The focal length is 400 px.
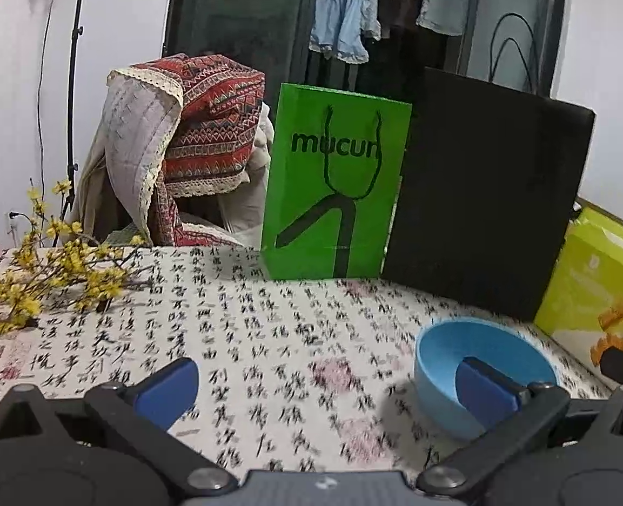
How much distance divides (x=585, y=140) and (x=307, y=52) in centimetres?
170.5

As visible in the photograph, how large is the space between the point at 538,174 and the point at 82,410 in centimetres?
57.4

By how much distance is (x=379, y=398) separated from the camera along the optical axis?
395 mm

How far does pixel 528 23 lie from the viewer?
2090 millimetres

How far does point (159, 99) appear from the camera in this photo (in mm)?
921

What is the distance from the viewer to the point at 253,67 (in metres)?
1.88

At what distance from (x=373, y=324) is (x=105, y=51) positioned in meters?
1.65

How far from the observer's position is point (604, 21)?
6.584ft

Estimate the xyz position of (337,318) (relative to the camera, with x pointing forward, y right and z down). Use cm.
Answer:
(52.4, 3.4, 8.5)

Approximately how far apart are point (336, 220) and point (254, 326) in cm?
19.9

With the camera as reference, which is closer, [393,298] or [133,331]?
[133,331]

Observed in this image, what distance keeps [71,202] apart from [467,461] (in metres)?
1.88

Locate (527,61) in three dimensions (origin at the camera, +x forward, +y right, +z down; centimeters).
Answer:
(221.3, 142.8, -129.6)

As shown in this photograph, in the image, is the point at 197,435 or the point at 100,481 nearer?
the point at 100,481

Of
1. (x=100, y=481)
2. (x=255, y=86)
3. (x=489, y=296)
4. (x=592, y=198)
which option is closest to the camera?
(x=100, y=481)

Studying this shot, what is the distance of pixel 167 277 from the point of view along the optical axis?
55.7 cm

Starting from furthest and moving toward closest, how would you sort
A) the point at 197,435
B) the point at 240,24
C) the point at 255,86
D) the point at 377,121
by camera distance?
1. the point at 240,24
2. the point at 255,86
3. the point at 377,121
4. the point at 197,435

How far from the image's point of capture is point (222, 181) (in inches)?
42.11

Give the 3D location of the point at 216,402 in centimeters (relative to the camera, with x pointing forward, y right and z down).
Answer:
(36.1, -9.2, 14.2)

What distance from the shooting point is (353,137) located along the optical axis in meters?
0.53

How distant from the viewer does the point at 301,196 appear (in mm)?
551

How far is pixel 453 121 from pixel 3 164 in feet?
5.37
